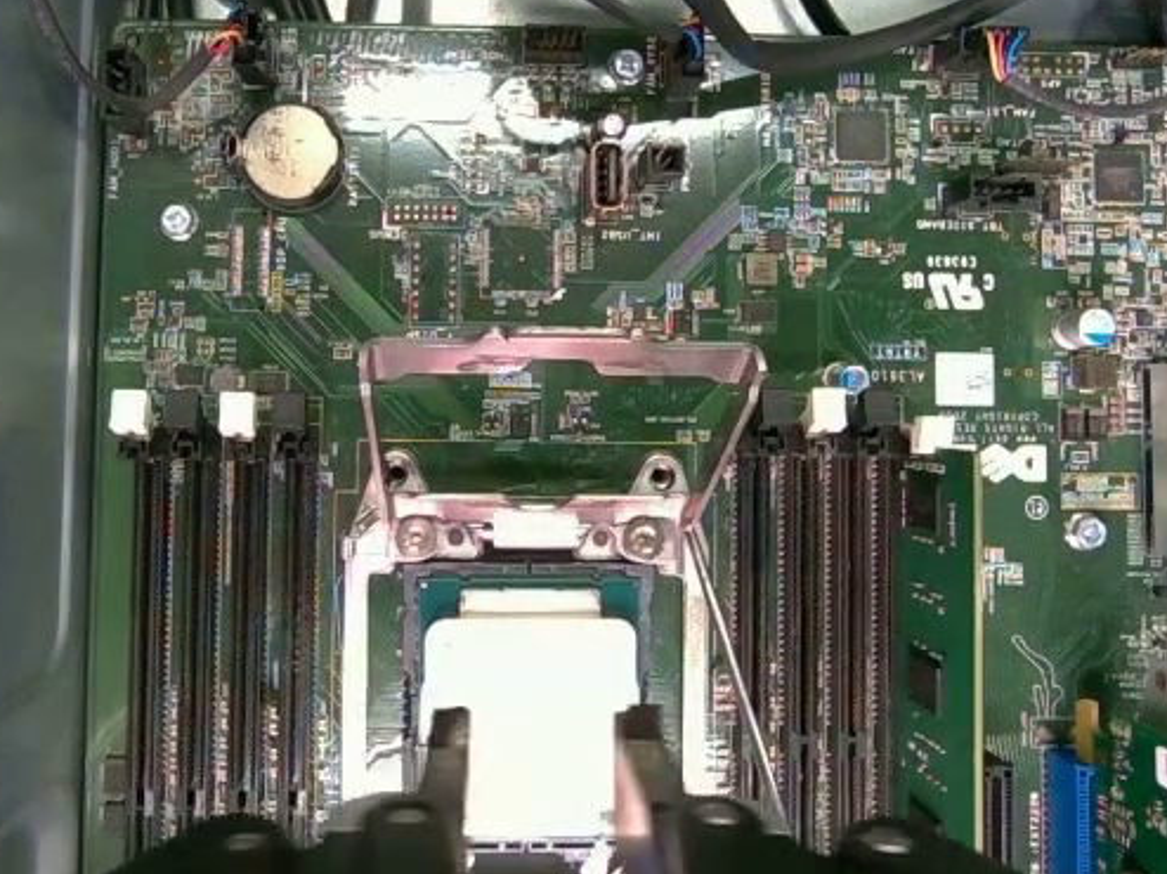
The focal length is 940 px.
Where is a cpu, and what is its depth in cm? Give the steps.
Position in the image: (530, 669)
Edge pixels: (531, 586), (531, 844)
Size in pixels = 844 - 586 = 258 px
Physical size: about 5.2 cm
Depth = focal length * physical size / size in pixels = 940 * 5.2 / 258 = 18.9 cm
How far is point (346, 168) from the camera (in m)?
0.20
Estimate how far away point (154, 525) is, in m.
0.19
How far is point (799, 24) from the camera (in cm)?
21.9
